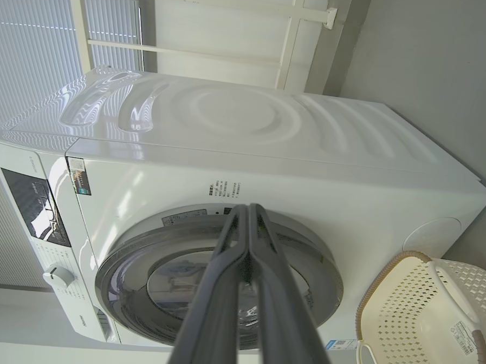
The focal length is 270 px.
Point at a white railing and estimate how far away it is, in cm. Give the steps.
Location: (294, 11)
Edge pixels: (76, 31), (297, 31)
Span in the image = 297 - 76 = 221 px
Physical span ≈ 87.1 cm
Depth = focal length * physical span / span in the image = 270 * 87.1 / 221 = 106.4 cm
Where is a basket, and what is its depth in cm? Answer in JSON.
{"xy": [441, 316], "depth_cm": 54.5}
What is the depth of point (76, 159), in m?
0.38
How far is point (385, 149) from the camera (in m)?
0.53
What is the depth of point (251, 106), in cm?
62.8
